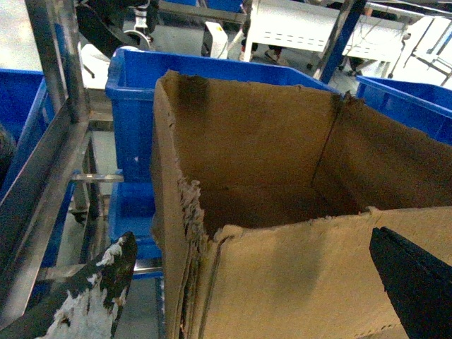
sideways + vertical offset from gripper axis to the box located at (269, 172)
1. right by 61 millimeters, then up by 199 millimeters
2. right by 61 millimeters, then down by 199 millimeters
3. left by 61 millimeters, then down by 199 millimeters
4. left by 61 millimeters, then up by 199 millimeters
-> 2. right by 61 millimeters, then down by 199 millimeters
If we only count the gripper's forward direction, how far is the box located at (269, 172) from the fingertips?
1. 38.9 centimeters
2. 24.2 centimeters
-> 1. 38.9 centimeters
